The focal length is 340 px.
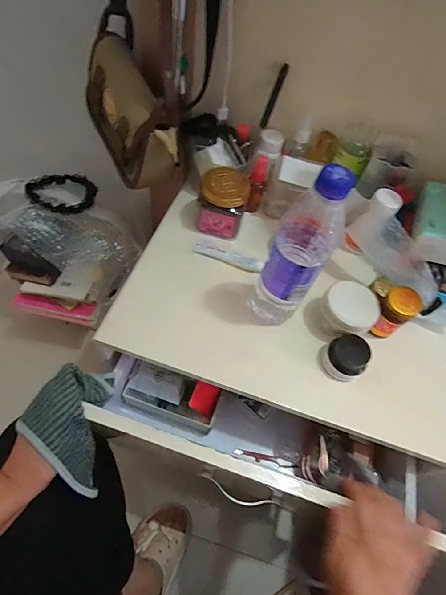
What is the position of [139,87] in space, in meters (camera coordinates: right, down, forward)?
(-0.111, -0.279, 0.448)

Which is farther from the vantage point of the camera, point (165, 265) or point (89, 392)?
point (165, 265)

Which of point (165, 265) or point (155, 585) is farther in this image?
point (155, 585)

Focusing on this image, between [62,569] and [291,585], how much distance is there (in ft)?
1.486

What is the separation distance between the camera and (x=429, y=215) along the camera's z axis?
47.4 cm

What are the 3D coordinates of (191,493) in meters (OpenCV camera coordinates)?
(-0.095, 0.583, 1.001)

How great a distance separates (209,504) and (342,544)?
2.587 ft

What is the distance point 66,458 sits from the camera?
0.357m

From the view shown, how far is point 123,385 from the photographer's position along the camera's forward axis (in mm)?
489

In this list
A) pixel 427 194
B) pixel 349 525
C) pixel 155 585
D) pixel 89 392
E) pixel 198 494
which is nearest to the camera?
pixel 349 525

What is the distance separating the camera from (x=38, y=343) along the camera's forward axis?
97.0cm

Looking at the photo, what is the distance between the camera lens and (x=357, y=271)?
0.568 meters

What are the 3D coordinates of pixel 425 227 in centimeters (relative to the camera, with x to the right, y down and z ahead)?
(27.7, -9.5, 46.0)

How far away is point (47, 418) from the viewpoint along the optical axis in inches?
13.86

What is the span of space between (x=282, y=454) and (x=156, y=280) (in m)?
0.321

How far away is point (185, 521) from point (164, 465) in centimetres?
30.2

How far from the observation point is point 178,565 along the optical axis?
0.647 metres

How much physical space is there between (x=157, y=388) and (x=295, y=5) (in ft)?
1.755

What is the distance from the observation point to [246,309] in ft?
1.558

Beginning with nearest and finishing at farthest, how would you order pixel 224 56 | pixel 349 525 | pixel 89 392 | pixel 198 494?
pixel 349 525
pixel 89 392
pixel 224 56
pixel 198 494

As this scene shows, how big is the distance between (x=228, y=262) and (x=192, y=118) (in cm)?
24.7

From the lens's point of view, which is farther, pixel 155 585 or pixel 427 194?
pixel 155 585

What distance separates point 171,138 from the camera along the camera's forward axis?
450 millimetres
